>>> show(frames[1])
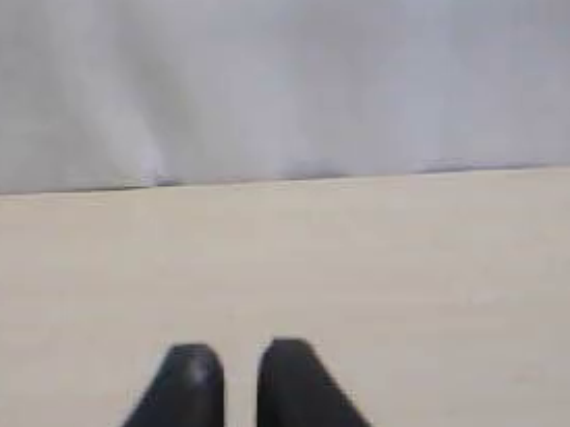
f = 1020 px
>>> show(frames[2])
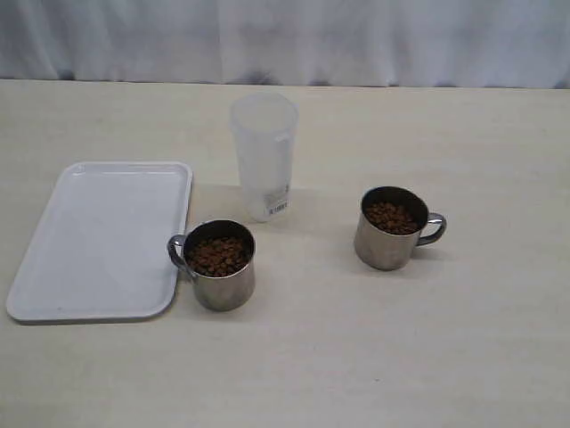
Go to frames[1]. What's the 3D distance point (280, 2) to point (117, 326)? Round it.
24 centimetres.
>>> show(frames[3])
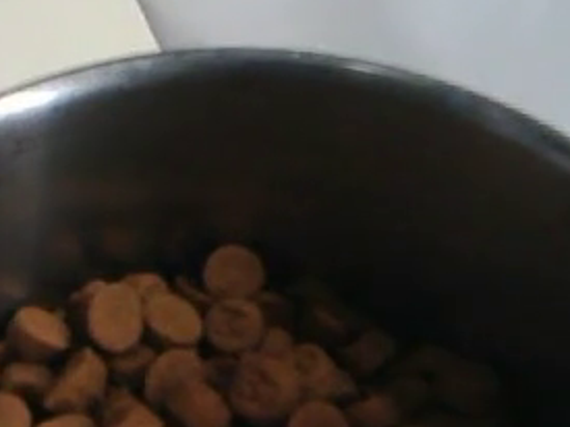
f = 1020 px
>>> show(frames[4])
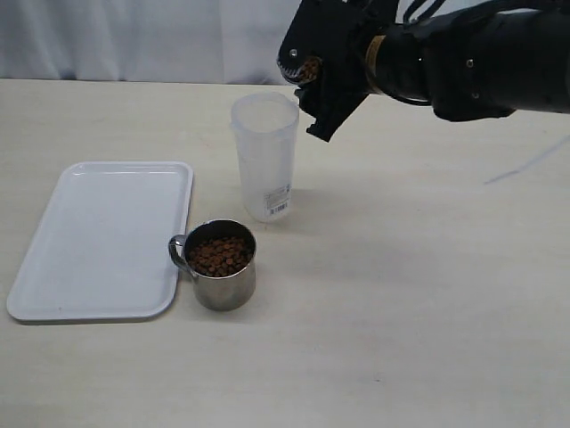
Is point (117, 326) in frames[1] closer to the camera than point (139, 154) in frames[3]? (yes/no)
No.
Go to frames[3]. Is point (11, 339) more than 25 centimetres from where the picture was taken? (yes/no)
No.
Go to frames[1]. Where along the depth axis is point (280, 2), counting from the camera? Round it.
67 centimetres.
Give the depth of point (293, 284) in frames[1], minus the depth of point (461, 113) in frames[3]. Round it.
49 centimetres.
